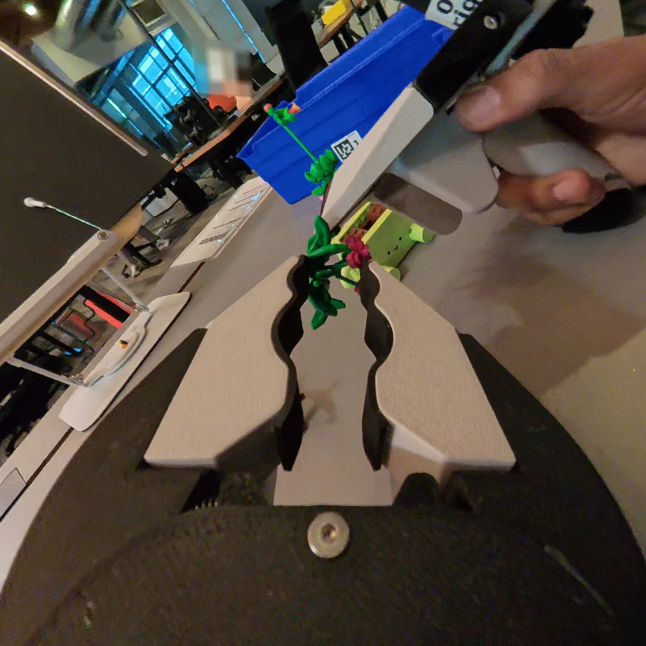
What's the range from the camera to pixel (291, 369), in centimeters? Just the number. 8.3
How far are pixel (490, 22) and pixel (291, 369) from each other, in centimeters? Just the number. 15.2
What distance is pixel (482, 425) from the camera at, in centimeters? Just the number. 7.1
Pixel (490, 22) or pixel (298, 354): which one is nearer the camera? pixel (490, 22)
What's the depth to pixel (502, 249), in centimeters? Just the number. 22.2
What's the camera depth reading for pixel (21, 186), in centimeters? Just the number. 41.6
What is the distance between the camera and pixel (641, 244), in centimeters? Just the number. 16.8
